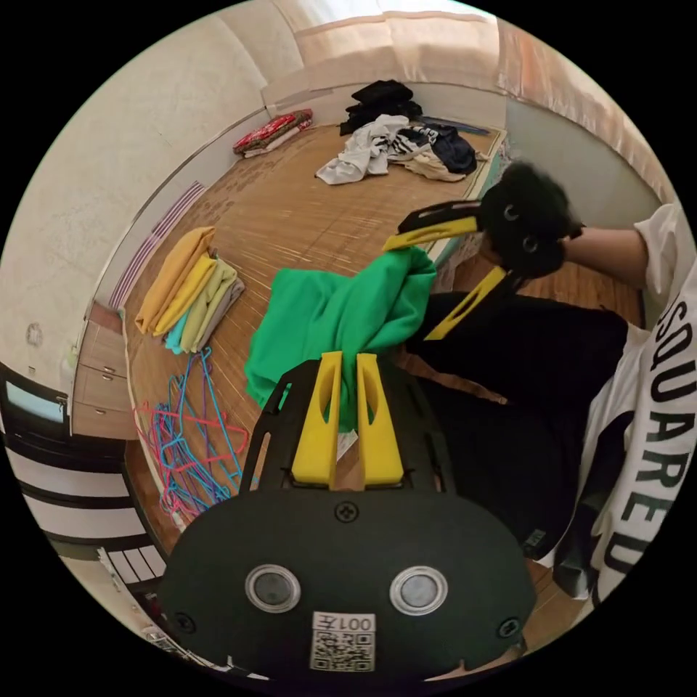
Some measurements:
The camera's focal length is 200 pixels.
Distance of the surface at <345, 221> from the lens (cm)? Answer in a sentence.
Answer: Seen from the camera, the surface at <345, 221> lies at a depth of 47.4 cm.
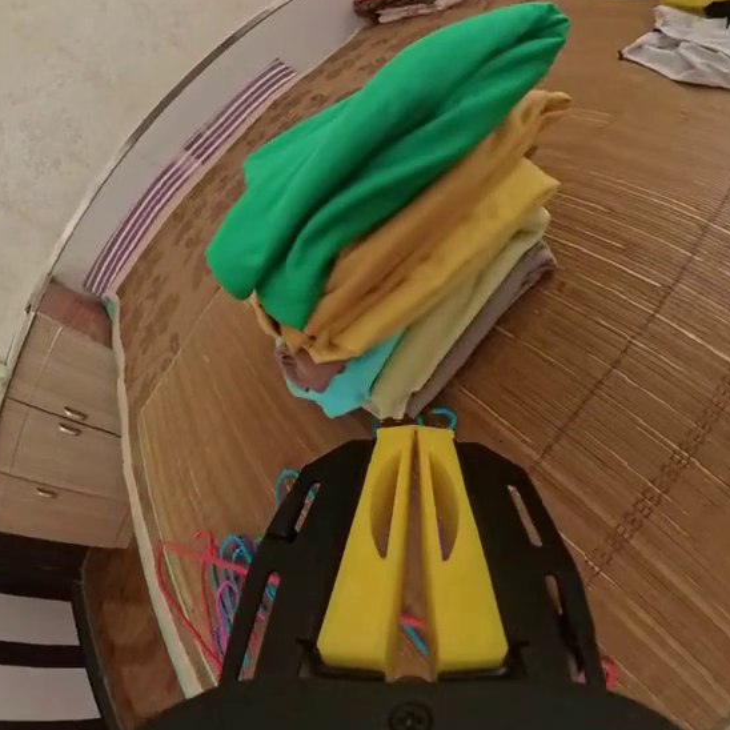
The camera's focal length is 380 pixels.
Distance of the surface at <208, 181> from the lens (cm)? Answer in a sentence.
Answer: Seen from the camera, the surface at <208, 181> lies at a depth of 133.6 cm.
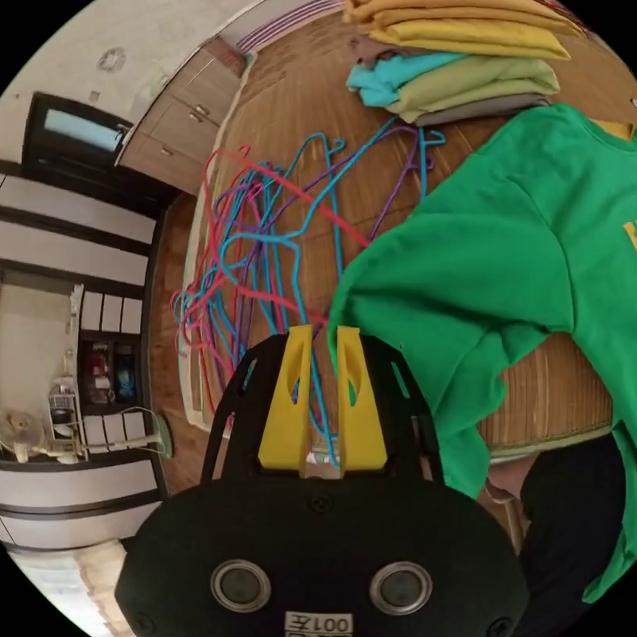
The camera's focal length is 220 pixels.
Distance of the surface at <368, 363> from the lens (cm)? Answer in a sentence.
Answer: Seen from the camera, the surface at <368, 363> lies at a depth of 9.3 cm.
